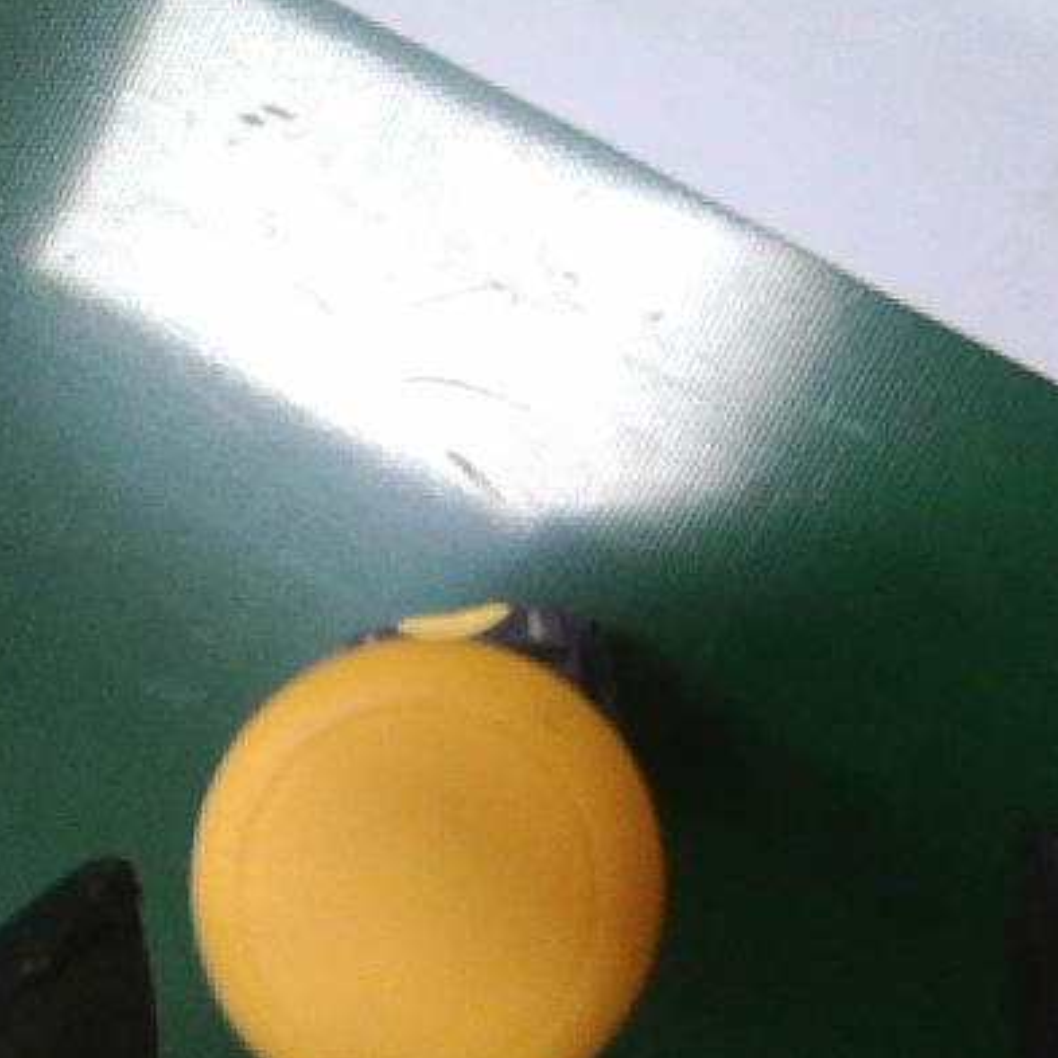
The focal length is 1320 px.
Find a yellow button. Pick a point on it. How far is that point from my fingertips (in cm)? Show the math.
Where the fingertips would meet: at (598, 949), depth ≈ 11.7 cm
Yellow button: at (426, 865), depth ≈ 9.5 cm
Forward = object depth - fingertip depth = 9.5 - 11.7 = -2.2 cm
Right of the fingertips ≈ -1.3 cm
Down from the fingertips ≈ -1.2 cm
Total distance = √(forward² + right² + down²) = √((-2.2)² + (-1.3)² + (-1.2)²) = 2.8 cm
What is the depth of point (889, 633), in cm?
17.6
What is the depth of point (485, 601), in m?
0.180
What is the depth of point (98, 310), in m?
0.183
